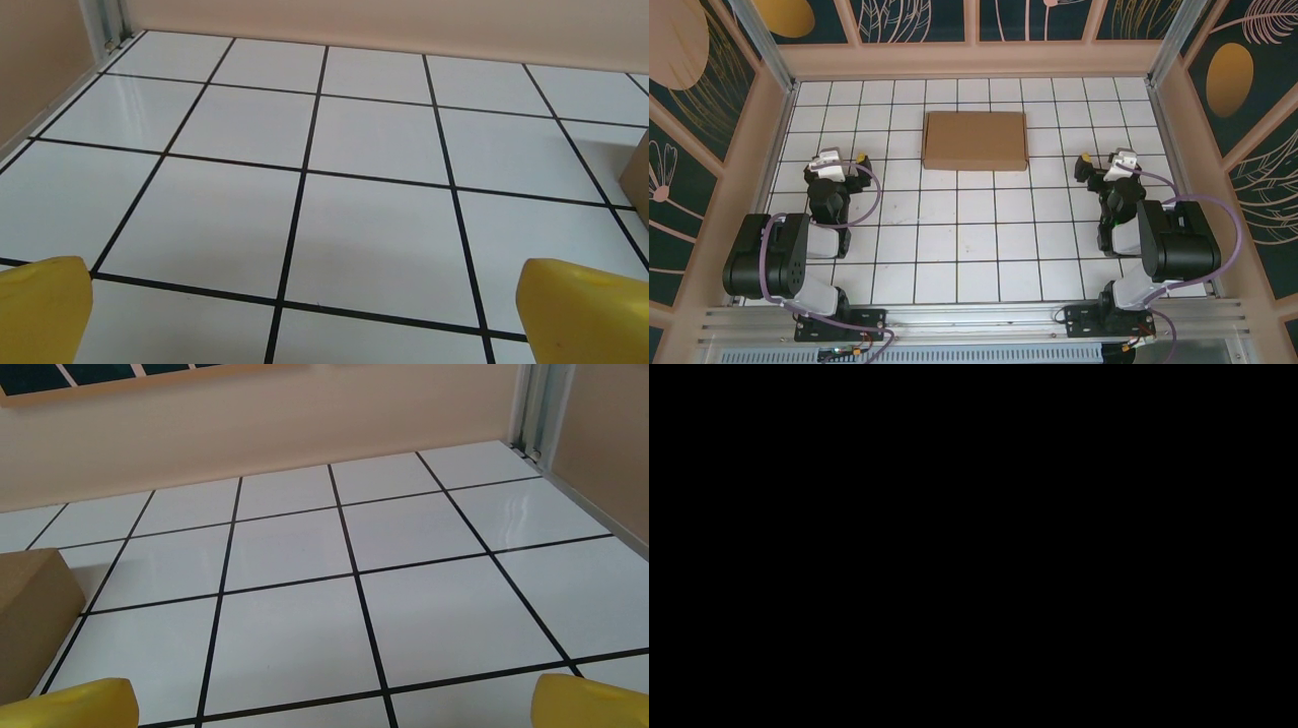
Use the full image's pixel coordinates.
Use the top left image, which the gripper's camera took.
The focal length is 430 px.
In this image, how far are the gripper's fingertips from the box at pixel (638, 180)? Answer: about 285 millimetres
